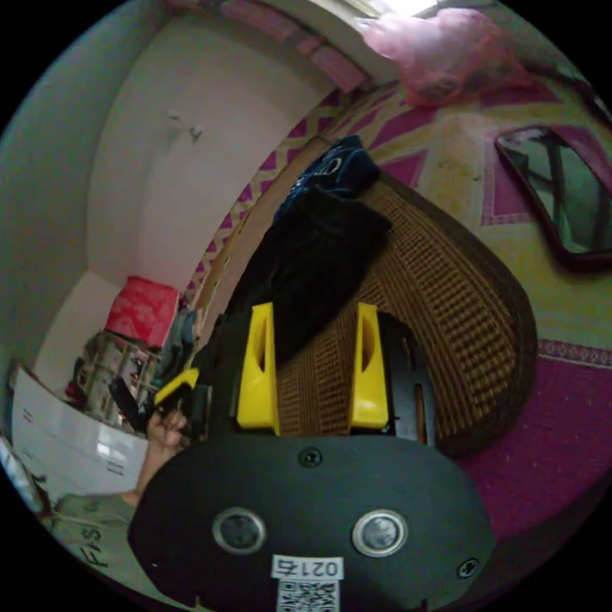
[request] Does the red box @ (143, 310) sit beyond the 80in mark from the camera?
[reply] yes
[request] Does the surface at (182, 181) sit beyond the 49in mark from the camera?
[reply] yes
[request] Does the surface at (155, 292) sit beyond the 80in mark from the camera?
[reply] yes
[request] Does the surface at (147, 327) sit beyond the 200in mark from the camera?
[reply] no
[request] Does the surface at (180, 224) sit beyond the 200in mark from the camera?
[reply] no
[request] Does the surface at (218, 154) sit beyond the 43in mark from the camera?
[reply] yes
